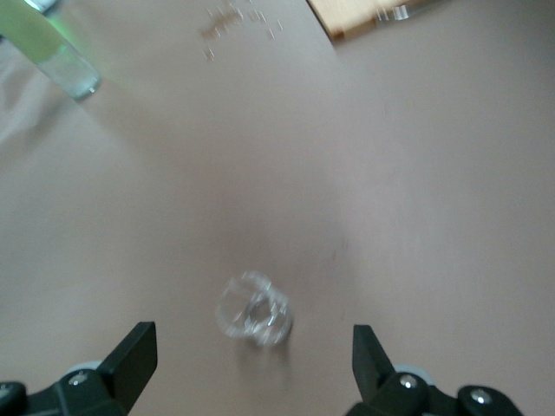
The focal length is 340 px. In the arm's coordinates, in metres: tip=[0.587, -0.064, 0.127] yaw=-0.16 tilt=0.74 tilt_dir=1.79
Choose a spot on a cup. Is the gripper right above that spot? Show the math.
Cup: pixel (253, 309)
Spot straight below the gripper: (318, 365)
Gap right in the image: about -0.056 m
Gap up in the image: about 0.050 m
Image right, in the arm's axes = (cos(yaw), sin(yaw)) = (cos(-0.16), sin(-0.16)) = (0.987, -0.159)
Image up, in the arm's axes = (-sin(yaw), cos(yaw)) = (0.159, 0.987)
Move = gap right * image right + gap up * image up = -0.056 * (0.987, -0.159) + 0.050 * (0.159, 0.987) = (-0.047, 0.058) m
New position = tip + move = (0.587, -0.064) + (-0.047, 0.058) = (0.540, -0.006) m
Length of the move = sqrt((-0.047)^2 + 0.058^2) = 0.075 m
Lined up (within 0.02 m)? 0.075 >= 0.02, so no
